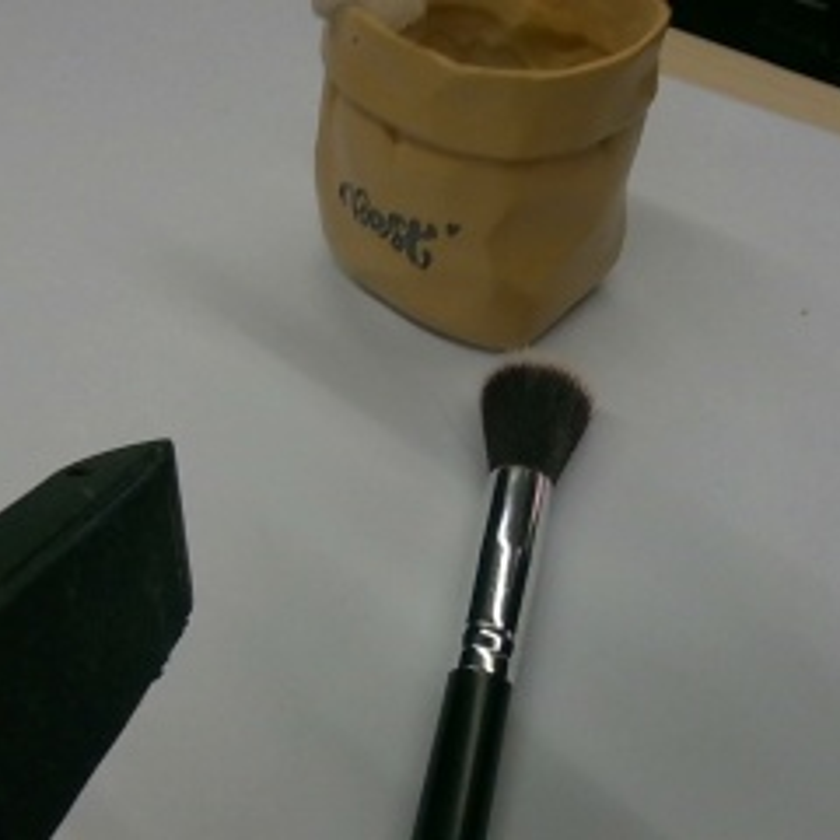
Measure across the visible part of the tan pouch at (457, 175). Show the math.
Actual span ≈ 7.9 cm
Edge pixels: (316, 175), (624, 175)
Apparent span = 624 − 316 = 308 px
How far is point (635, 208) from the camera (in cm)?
25.1
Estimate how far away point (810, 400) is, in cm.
19.7
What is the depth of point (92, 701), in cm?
6.8
